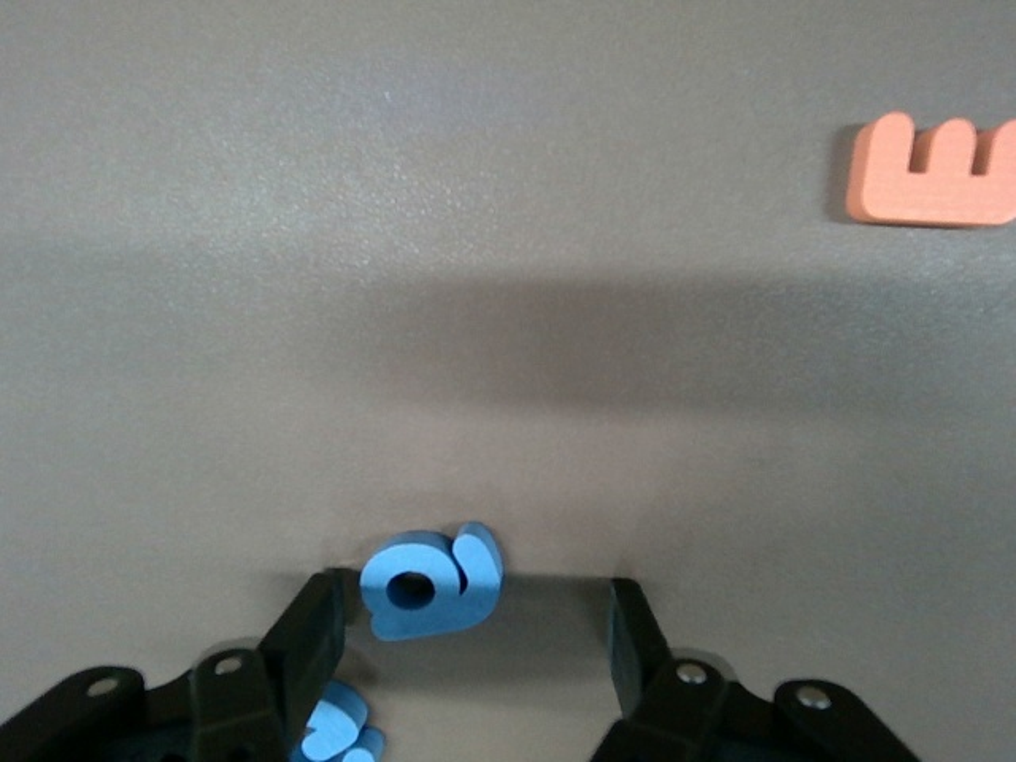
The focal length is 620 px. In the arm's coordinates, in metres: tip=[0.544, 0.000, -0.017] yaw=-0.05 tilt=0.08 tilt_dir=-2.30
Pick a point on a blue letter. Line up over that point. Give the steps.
Blue letter: at (434, 578)
Spot straight below the gripper: (474, 620)
Gap right in the image ≈ -0.006 m
Gap up in the image ≈ 0.021 m
Image right, in the arm's axes = (cos(yaw), sin(yaw)) = (cos(-0.05), sin(-0.05)) = (0.999, -0.050)
Image up, in the arm's axes = (-sin(yaw), cos(yaw)) = (0.050, 0.999)
Move = gap right × image right + gap up × image up = -0.006 × (0.999, -0.050) + 0.021 × (0.050, 0.999) = (-0.005, 0.021) m
Target = tip + move = (0.544, 0.000) + (-0.005, 0.021) = (0.539, 0.021) m
Distance to move = √((-0.005)² + 0.021²) = 0.022 m
Lined up before moving (within 0.02 m)? 0.022 ≥ 0.02, so no
